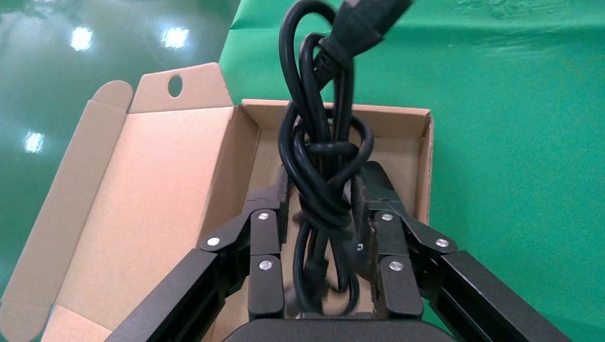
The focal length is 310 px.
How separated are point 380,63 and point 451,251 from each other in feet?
0.903

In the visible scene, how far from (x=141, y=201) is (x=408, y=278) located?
0.315 meters

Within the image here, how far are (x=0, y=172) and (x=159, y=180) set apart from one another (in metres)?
0.268

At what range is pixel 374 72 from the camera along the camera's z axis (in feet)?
1.091

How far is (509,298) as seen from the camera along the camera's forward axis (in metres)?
0.085

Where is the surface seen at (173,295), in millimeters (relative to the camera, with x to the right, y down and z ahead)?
(-37, 34, 87)

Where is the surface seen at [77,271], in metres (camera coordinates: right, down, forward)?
(-0.242, 0.103, 0.329)

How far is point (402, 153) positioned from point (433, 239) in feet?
0.643

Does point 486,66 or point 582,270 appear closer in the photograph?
point 582,270

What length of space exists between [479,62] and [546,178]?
0.128 m

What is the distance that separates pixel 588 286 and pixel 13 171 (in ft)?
2.088

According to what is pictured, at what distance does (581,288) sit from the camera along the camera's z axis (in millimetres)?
233

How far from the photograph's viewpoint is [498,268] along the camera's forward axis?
25.0cm

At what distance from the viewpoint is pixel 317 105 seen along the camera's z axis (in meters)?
0.146

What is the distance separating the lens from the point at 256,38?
15.31 inches

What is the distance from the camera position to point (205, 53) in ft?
1.325

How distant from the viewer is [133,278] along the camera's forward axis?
0.998 feet

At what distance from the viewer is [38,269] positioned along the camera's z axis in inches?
13.25

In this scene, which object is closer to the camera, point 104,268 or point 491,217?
point 491,217

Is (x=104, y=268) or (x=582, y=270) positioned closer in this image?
(x=582, y=270)

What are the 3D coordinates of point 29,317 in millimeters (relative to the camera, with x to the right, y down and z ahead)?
(-288, 151, 325)
